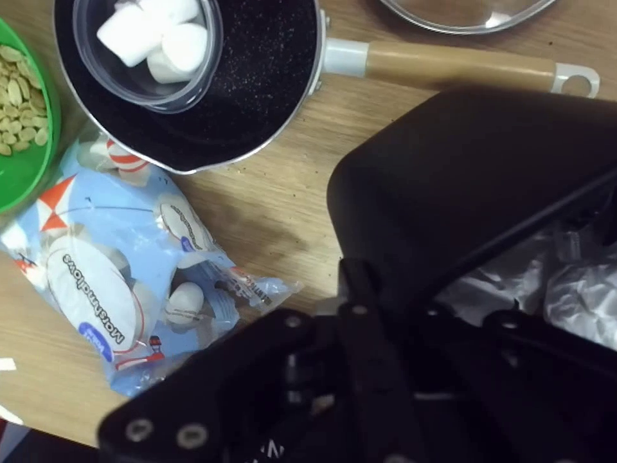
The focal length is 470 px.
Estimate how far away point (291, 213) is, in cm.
39.6
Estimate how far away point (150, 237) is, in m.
0.347
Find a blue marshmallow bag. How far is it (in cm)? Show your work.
Position in the image: (109, 240)
Edges: (79, 332), (191, 209)
Size in pixels = √((191 − 79)² + (332 − 209)²) = 166 px
True size ≈ 12.6 cm
Distance from the camera = focal length × true size ÷ size in pixels = 470 × 12.6 ÷ 166 = 35.7 cm
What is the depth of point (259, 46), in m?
0.349
